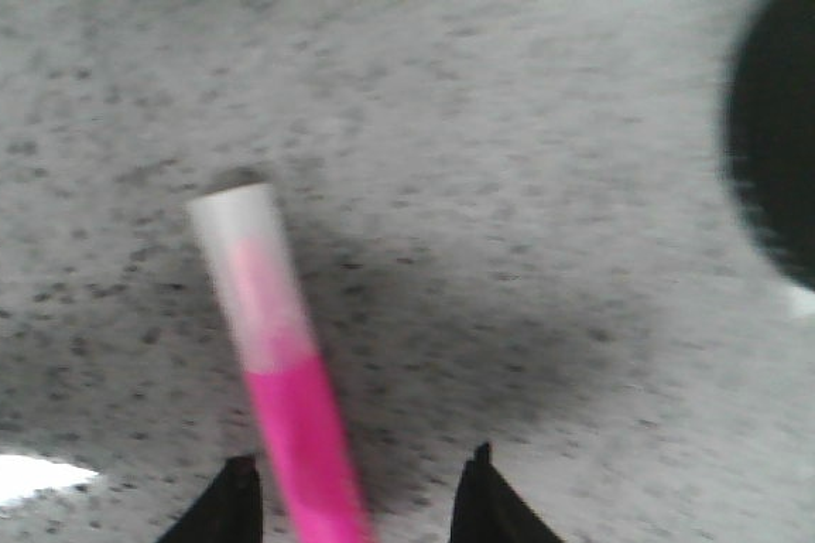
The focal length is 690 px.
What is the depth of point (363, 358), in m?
0.152
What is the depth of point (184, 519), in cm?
9.1
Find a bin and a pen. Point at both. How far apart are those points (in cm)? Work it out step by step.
Bin: at (776, 142), depth ≈ 15.9 cm
Pen: at (307, 467), depth ≈ 13.9 cm
Offset in the image plane ≈ 12.5 cm
Depth offset = 15.9 - 13.9 = 2.0 cm
Total distance = sqrt(offset in the image plane^2 + depth offset^2) = sqrt(12.5^2 + 2.0^2) = 12.7 cm
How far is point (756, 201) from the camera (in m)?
0.166
